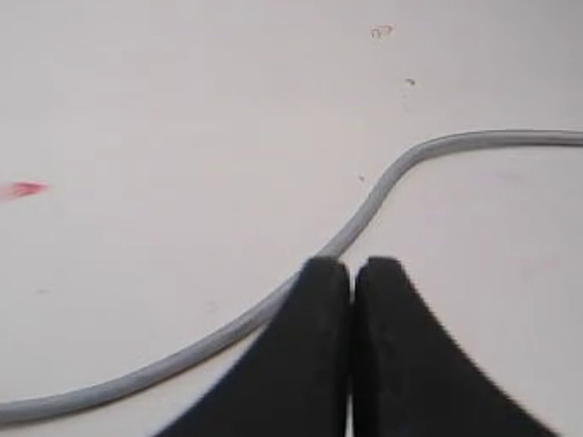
(1) Is the spot at (55, 113) more in the foreground than the spot at (292, 263)? (Y/N)
Solution: N
(2) From where this photo was taken, how far away is the spot at (2, 400)? Answer in inches.
Solution: 13.5
(3) nearer the camera? the spot at (48, 201) or the spot at (552, 280)
Solution: spot at (552, 280)
(4) Determine whether the spot at (391, 398) is located at a distance greater than 6 inches from the camera. (Y/N)
Solution: N
(5) depth from camera for the spot at (516, 180)
Answer in inches.
Solution: 16.8
